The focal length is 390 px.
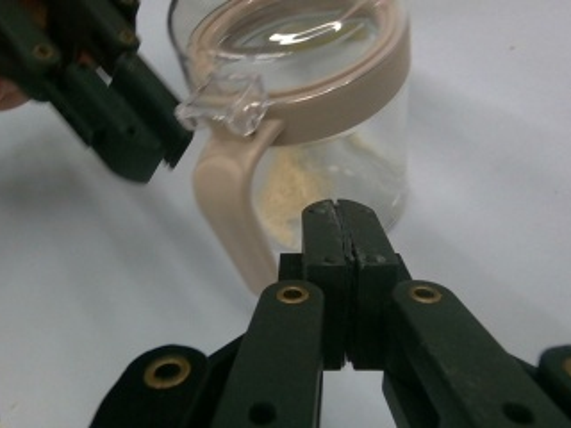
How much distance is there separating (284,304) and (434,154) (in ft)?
0.53

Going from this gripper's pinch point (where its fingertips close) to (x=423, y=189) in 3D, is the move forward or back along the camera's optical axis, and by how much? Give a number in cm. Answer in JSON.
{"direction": "forward", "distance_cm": 7.9}

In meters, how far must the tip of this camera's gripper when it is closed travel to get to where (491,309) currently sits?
0.08

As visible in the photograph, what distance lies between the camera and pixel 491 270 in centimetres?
15.8

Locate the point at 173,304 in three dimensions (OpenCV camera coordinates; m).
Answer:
(-0.054, 0.044, 0.192)

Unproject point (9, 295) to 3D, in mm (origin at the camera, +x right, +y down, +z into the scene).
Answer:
(-156, 46, 225)

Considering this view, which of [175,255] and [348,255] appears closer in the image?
[348,255]

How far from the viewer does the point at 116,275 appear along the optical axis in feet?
0.70

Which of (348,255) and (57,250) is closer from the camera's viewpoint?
(348,255)

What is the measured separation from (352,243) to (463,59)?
8.40 inches

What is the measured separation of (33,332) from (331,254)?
0.639 ft

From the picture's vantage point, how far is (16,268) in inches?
9.30

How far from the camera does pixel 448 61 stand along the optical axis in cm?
24.4

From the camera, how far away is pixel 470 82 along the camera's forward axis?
0.23 meters

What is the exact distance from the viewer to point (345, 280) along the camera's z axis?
0.08 meters

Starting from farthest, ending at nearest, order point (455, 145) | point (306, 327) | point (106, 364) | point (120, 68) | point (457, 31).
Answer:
point (457, 31) > point (455, 145) > point (106, 364) > point (120, 68) > point (306, 327)

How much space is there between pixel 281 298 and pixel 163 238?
163 millimetres

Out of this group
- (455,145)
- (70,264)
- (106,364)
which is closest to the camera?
(106,364)

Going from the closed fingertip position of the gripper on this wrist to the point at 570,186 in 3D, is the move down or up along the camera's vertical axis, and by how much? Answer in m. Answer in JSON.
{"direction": "up", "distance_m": 0.021}

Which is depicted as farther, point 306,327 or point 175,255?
point 175,255

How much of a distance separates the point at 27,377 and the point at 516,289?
22.5cm

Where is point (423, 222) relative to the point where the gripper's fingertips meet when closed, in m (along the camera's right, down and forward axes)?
(0.051, -0.005, 0.068)

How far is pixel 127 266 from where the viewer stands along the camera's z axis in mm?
214

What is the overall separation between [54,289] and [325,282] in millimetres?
197

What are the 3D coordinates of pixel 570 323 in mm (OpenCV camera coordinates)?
(106, 41, 138)

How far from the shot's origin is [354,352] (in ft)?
0.26

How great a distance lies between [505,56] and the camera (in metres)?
0.23
